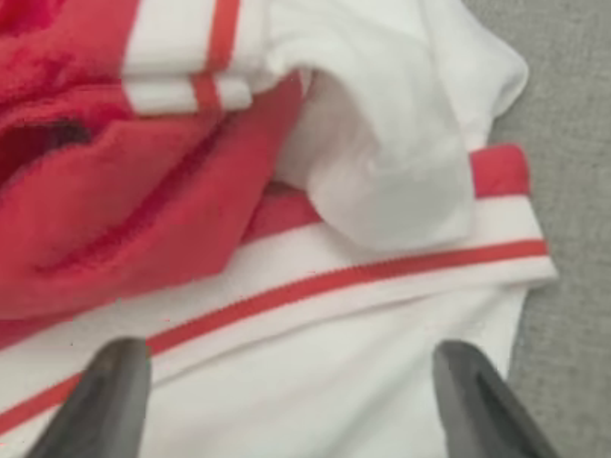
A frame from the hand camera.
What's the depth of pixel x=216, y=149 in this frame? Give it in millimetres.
About 116 millimetres
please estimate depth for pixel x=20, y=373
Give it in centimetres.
About 12.1 centimetres
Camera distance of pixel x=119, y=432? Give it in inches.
About 3.3 inches
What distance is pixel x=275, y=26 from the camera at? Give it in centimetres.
About 11.4 centimetres
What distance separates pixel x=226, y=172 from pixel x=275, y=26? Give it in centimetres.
About 2.2 centimetres
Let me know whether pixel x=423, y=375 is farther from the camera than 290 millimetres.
No
